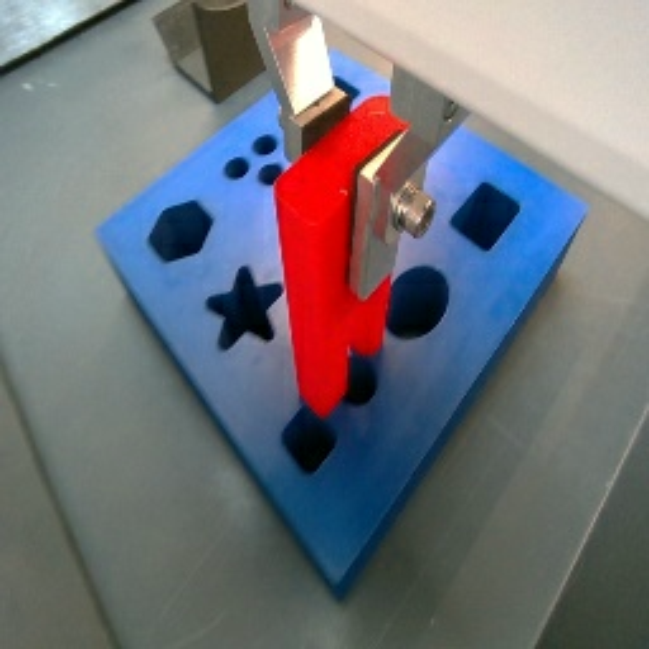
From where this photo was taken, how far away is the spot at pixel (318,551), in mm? 173 mm from the camera.
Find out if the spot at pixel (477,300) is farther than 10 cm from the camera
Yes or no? Yes.
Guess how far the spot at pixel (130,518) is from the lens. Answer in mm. Around 233 mm.
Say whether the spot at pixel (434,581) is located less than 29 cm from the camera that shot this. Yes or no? Yes.
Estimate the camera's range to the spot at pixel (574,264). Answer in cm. Looks like 29.3 cm.
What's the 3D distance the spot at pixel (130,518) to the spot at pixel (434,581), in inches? I'd say 6.9 in.
